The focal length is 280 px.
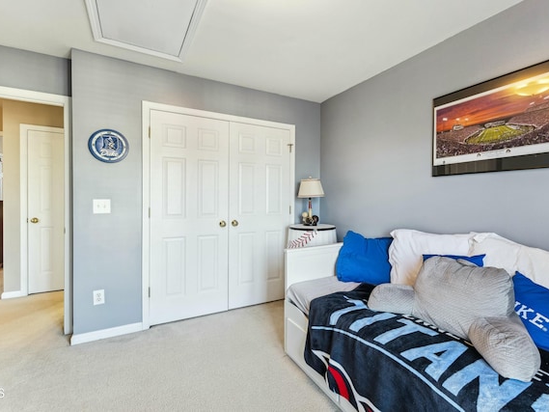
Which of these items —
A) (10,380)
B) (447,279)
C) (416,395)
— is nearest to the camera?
(416,395)

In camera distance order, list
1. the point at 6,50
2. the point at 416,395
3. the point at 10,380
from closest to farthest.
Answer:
1. the point at 416,395
2. the point at 10,380
3. the point at 6,50

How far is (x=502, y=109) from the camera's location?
165 cm

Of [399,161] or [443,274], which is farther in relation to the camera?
[399,161]

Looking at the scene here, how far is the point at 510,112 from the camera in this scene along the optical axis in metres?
1.61

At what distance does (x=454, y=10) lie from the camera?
166cm

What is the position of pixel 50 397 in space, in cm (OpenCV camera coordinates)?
(-128, 110, 164)

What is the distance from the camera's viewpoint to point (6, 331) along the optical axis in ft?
7.91

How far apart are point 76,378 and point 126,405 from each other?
499mm

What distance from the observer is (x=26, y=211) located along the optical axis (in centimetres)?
329

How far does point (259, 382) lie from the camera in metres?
1.74

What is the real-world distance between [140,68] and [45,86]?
735mm

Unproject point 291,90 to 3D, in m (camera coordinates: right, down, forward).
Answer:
(0.19, -1.22, 2.94)

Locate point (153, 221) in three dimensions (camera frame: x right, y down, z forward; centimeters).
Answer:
(-107, 14, 251)

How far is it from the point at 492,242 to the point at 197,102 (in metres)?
2.57

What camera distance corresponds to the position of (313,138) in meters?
3.30

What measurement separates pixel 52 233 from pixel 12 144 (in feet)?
3.56

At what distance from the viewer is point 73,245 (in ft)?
7.34

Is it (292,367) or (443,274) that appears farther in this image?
(292,367)

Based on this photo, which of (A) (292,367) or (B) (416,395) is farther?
(A) (292,367)

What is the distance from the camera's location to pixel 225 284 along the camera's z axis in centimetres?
285

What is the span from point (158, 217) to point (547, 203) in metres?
2.74

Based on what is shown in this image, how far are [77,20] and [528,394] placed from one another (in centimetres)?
295
